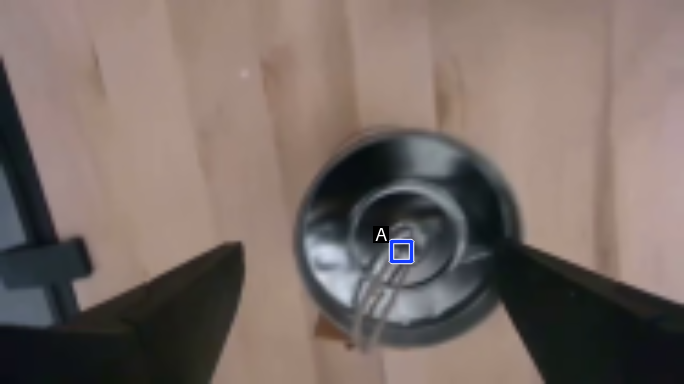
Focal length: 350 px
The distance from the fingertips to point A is 1.3 cm.
